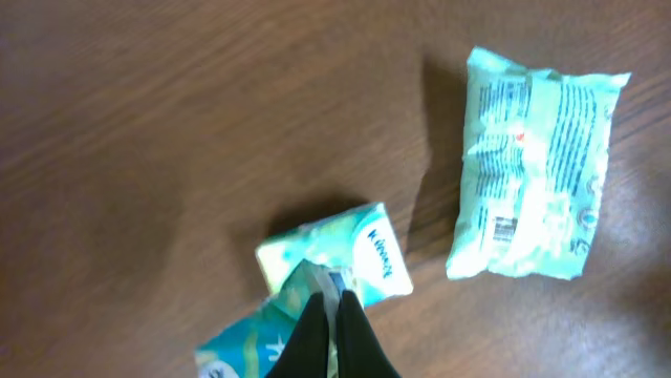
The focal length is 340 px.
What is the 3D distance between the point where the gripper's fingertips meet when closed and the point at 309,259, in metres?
0.09

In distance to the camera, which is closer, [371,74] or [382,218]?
[382,218]

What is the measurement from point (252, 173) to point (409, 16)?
0.14 m

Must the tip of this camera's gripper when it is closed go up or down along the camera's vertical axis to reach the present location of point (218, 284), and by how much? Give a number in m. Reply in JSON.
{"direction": "down", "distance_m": 0.026}

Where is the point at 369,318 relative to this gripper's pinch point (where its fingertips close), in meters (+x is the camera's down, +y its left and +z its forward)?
(0.049, -0.022, 0.124)

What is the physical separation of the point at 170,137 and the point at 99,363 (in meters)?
0.15

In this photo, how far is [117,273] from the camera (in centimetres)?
21.3

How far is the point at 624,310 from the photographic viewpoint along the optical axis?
0.23 meters

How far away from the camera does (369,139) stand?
0.22 meters

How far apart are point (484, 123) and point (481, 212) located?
0.05 metres

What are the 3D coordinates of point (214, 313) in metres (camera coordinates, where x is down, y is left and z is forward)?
(0.079, 0.078, 0.216)

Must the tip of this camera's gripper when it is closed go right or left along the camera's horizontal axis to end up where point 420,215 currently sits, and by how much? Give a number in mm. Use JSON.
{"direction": "right", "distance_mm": 55}

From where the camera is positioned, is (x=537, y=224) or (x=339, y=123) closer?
(x=537, y=224)

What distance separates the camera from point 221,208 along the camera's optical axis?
0.21 metres

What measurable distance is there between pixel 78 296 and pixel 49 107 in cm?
11.9

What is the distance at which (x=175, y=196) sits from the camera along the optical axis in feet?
0.70

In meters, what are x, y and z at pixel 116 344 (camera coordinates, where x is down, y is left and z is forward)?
(0.098, 0.139, 0.214)

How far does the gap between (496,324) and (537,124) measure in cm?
13.0

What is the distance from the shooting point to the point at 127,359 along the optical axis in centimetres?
21.4

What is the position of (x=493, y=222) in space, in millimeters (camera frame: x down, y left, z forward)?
(18, -87, 189)

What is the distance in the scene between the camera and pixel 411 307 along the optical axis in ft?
0.72

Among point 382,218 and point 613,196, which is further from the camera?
point 613,196

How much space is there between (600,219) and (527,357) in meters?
0.10

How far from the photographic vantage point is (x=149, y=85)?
0.21 m

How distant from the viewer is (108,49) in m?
0.21
